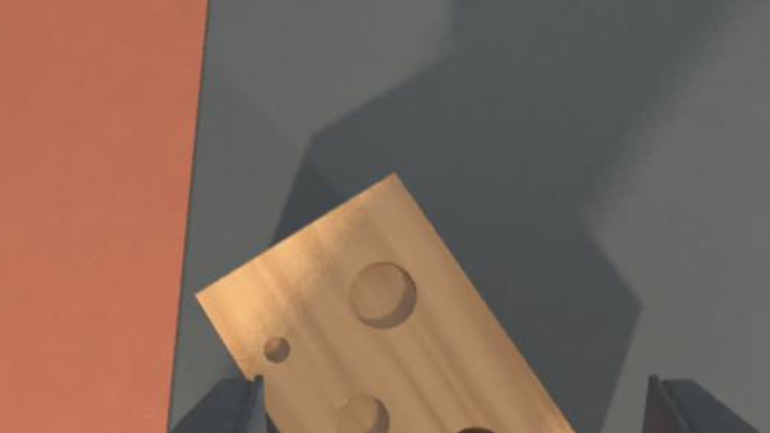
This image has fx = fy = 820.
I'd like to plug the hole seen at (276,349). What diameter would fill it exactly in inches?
Approx. 0.3 inches.
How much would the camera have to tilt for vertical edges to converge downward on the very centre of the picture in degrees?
Approx. 17 degrees.
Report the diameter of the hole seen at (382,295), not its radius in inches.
Approx. 0.7 inches.
